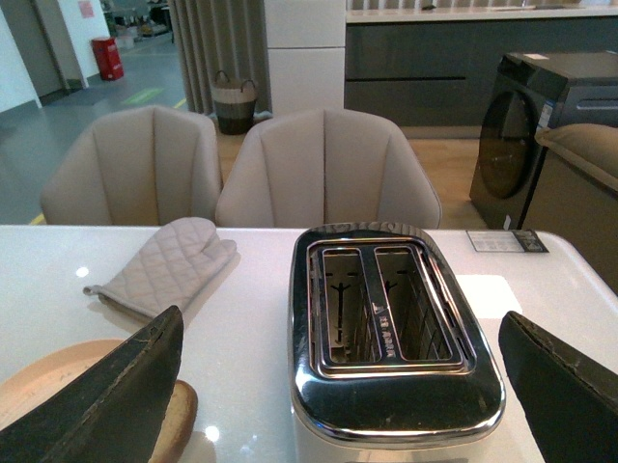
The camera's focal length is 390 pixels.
[request] The gripper tips — how far from the bread @ (179, 420)?
[reply] About 13.5 inches from the bread @ (179, 420).
